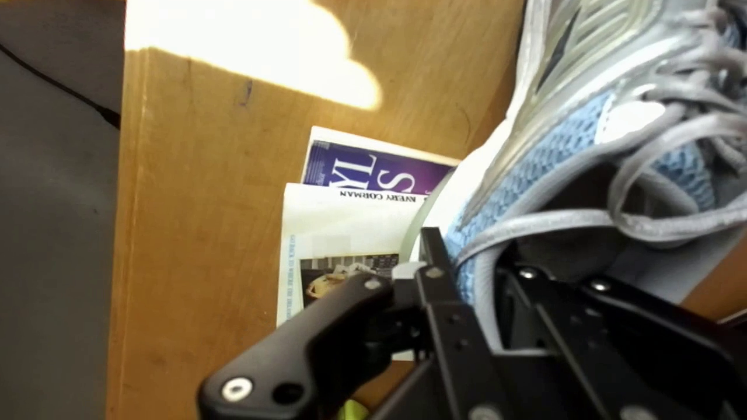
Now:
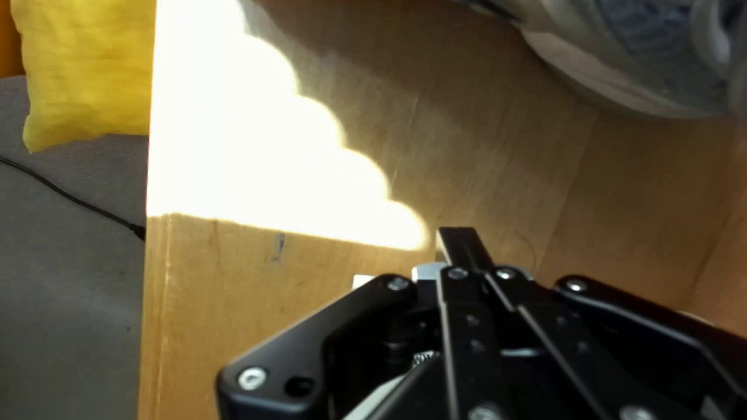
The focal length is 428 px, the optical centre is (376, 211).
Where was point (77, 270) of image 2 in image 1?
[42, 148]
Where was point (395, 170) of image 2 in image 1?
[356, 30]
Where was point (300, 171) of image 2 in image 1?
[269, 21]
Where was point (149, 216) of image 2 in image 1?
[127, 49]
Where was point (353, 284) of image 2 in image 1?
[311, 138]
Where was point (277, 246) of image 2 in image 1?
[245, 92]
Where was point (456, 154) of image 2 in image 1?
[411, 22]
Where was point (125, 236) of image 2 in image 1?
[91, 117]
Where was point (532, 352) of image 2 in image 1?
on the gripper
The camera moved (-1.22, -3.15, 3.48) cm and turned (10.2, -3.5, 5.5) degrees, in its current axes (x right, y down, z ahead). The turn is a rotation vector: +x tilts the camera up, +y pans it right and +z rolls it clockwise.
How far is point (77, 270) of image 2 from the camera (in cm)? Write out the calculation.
Match in image 1: (42, 148)
Lens distortion: small
Without the rotation = (42, 148) rotated by (-10.2, 3.5, -5.5) degrees = (83, 255)
Shift in y = 255 - 270 = -15 px
Pixels from centre = 255 - 211 = 44 px
Depth = (focal length * move down - pixels from centre * move ahead) / shift = (428 * (-3.15) - 44 * 3.48) / (-15) = (-1348.2 - 153.12) / (-15) = -1501.32 / (-15) = 100.1 cm
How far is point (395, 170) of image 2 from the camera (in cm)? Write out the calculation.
Match in image 1: (356, 30)
Lens distortion: small
Without the rotation = (356, 30) rotated by (-10.2, 3.5, -5.5) degrees = (370, 116)
Shift in y = 116 - 170 = -54 px
Pixels from centre = 116 - 211 = -95 px
Depth = (focal length * move down - pixels from centre * move ahead) / shift = (428 * (-3.15) - (-95) * 3.48) / (-54) = (-1348.2 - (-330.6)) / (-54) = -1017.6 / (-54) = 18.8 cm
